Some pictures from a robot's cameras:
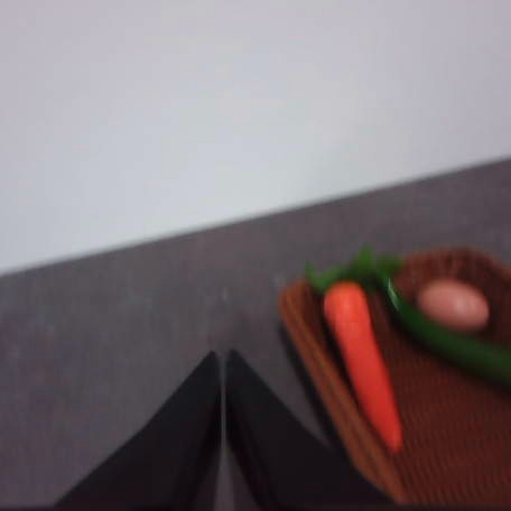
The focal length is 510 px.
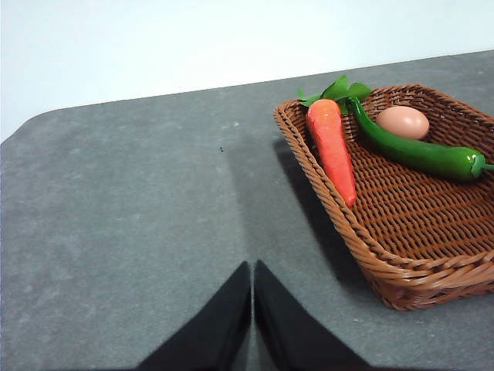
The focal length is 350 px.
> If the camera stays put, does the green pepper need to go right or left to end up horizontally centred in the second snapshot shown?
Left.
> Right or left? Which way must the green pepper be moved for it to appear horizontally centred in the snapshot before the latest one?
Left.
